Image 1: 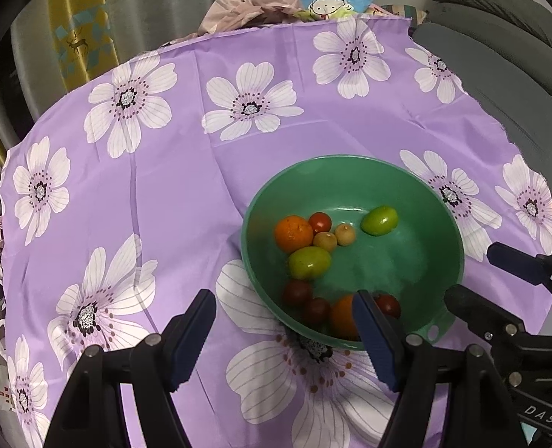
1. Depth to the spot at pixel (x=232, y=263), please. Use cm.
22.4
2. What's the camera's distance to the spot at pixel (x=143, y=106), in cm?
40.4
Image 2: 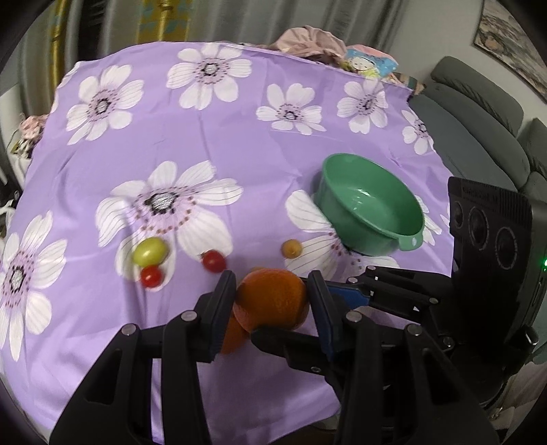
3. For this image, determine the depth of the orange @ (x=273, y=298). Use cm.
10.3
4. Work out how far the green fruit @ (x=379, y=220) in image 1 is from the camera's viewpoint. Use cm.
24.8
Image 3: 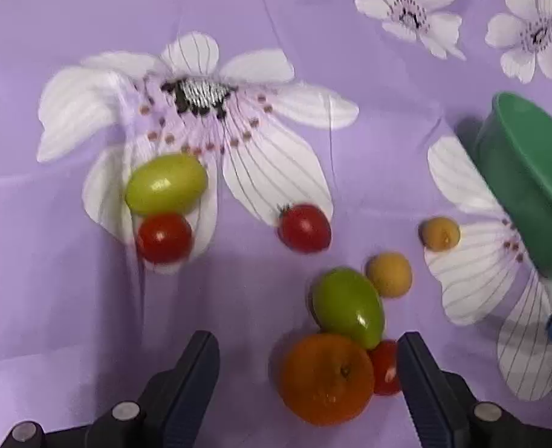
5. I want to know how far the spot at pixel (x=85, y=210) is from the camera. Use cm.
15.6
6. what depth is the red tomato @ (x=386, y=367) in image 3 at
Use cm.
16.1
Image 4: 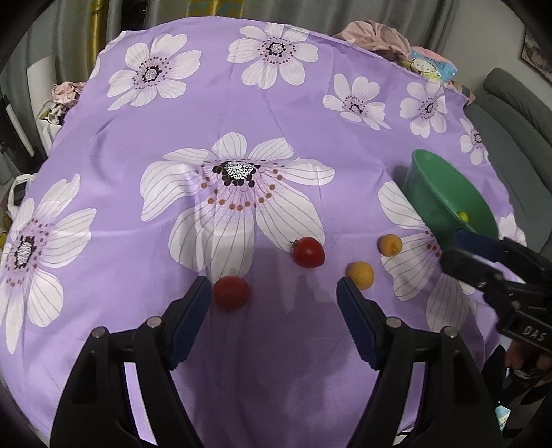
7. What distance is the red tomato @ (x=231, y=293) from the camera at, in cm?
14.9
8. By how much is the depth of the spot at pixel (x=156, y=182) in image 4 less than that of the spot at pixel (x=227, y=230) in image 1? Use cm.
6.8
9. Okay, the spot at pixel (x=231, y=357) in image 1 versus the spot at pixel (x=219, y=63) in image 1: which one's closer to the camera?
spot at pixel (x=231, y=357) in image 1
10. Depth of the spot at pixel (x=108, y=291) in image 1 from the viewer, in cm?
23.0
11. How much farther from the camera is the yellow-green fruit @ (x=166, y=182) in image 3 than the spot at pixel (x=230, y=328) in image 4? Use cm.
3.7
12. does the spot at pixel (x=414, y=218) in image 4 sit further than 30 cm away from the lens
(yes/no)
no
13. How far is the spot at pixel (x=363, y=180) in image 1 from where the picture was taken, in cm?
25.8
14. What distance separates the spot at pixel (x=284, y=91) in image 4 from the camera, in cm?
46.5
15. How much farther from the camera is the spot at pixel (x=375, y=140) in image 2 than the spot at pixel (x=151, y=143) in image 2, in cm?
32.1
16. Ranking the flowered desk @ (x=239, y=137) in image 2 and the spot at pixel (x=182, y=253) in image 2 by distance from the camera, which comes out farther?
flowered desk @ (x=239, y=137) in image 2
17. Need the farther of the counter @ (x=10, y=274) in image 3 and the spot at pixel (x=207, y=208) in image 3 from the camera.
spot at pixel (x=207, y=208) in image 3
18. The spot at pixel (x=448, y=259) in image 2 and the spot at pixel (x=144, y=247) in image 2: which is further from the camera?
spot at pixel (x=448, y=259) in image 2
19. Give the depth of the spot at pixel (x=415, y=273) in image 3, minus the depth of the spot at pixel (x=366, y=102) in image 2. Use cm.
-38.7
